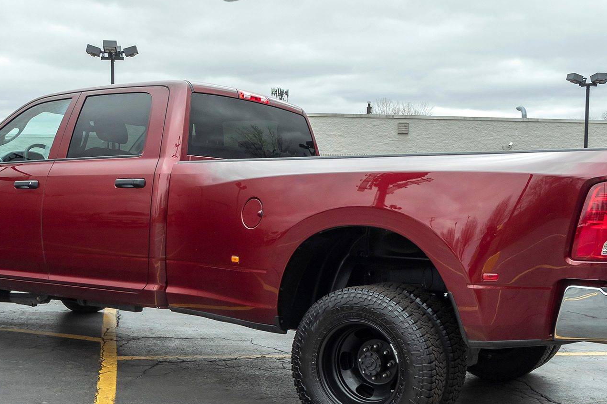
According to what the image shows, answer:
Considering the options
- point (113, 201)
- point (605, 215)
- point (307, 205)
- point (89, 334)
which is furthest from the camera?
point (89, 334)

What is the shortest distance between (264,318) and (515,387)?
1985 millimetres

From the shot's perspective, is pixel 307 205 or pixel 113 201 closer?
pixel 307 205

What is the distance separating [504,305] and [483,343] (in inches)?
8.2

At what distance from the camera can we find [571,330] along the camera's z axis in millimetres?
3008

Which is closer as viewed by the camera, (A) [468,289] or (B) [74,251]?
(A) [468,289]

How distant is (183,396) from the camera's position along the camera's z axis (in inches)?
171

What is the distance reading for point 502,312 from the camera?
123 inches

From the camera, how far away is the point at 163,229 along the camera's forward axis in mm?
4295

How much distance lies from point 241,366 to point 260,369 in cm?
16

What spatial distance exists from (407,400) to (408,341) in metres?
0.28

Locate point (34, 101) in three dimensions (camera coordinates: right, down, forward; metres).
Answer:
(-2.05, -0.77, 5.34)

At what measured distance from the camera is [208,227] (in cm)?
409

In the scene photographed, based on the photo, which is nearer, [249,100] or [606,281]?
[606,281]

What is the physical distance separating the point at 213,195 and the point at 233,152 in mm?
841

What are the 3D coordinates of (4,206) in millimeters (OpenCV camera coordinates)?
(-2217, 30, 5148)

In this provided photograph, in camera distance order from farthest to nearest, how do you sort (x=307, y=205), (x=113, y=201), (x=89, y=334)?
(x=89, y=334) > (x=113, y=201) > (x=307, y=205)

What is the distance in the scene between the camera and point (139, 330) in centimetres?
646

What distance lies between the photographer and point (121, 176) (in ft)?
14.7

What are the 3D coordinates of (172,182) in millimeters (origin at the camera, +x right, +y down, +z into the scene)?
(-797, -120, 4274)

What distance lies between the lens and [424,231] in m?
3.29

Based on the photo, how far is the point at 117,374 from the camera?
478cm

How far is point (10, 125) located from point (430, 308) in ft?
12.2
